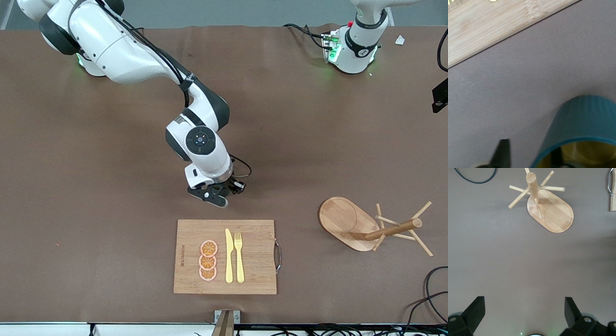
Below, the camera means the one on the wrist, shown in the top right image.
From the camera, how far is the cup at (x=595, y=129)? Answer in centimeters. about 13.5cm
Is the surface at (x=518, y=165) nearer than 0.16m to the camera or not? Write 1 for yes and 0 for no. 0
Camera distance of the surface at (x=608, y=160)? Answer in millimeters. about 216mm
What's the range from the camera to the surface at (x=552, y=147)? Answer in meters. about 0.134m
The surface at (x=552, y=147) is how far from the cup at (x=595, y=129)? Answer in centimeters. about 2.9cm
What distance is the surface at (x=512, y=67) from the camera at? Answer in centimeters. about 22.4cm
